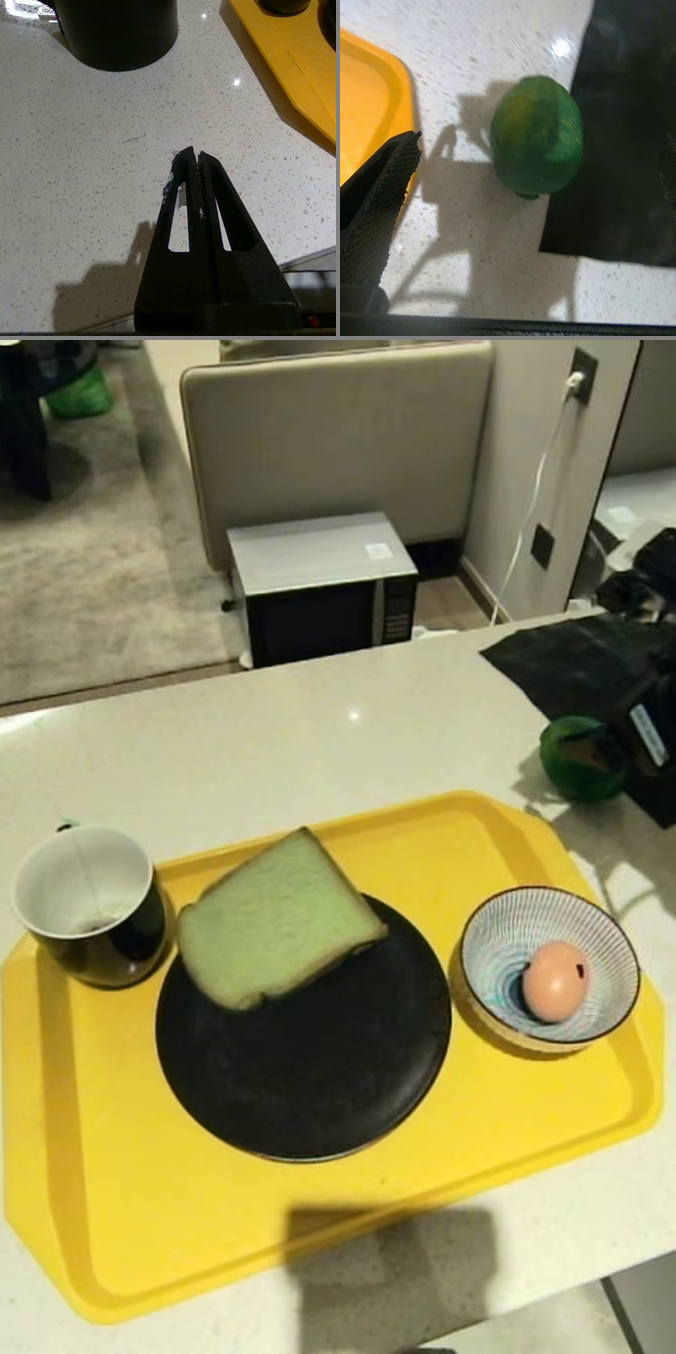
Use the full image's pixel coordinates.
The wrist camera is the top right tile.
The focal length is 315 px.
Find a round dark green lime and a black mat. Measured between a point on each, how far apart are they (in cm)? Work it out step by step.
Round dark green lime: at (536, 135), depth ≈ 19.4 cm
Black mat: at (663, 107), depth ≈ 29.2 cm
Offset in the image plane ≈ 13.2 cm
Depth offset = 29.2 - 19.4 = 9.8 cm
Distance = √(offset in the image plane² + depth offset²) = √(13.2² + 9.8²) = 16.4 cm
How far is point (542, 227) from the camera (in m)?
0.255
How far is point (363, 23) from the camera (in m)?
0.220
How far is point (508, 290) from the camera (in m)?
0.245
